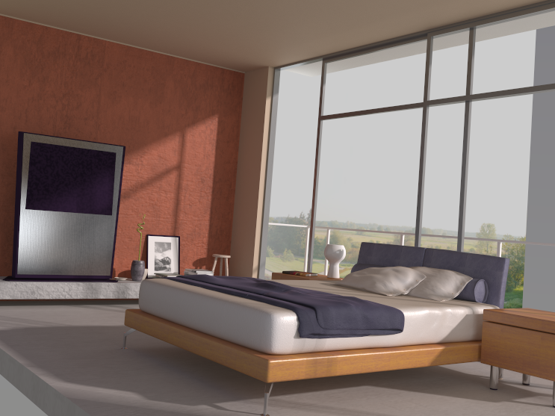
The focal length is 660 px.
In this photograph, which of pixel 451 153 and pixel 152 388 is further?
pixel 451 153

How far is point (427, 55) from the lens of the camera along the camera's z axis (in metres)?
6.65

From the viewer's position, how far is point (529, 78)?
82.9 ft

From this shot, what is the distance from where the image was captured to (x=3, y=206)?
7.40 meters

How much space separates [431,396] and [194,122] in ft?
17.7

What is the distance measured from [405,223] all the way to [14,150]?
19.6 m

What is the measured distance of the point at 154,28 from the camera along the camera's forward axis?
738 centimetres

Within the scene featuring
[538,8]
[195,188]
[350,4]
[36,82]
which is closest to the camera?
[538,8]

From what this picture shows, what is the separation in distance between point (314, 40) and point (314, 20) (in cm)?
73

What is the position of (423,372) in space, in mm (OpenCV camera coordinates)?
(1142, 1285, 5225)

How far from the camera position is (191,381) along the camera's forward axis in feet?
14.5

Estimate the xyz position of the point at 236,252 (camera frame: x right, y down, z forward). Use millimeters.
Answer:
(-555, 605, 9033)

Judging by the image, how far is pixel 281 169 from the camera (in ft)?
84.3

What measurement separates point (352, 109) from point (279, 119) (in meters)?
2.85

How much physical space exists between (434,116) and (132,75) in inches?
748

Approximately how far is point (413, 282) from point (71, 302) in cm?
421

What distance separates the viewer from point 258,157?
8.80 meters

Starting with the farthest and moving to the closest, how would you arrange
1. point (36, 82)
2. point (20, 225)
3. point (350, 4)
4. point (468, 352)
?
point (36, 82) → point (20, 225) → point (350, 4) → point (468, 352)

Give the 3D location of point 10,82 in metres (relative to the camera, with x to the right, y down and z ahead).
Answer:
(-2.98, -1.40, 7.40)

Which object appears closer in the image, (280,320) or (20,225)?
(280,320)

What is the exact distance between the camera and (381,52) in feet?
25.1

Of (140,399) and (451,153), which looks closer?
(140,399)

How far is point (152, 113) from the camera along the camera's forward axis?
8.41 meters
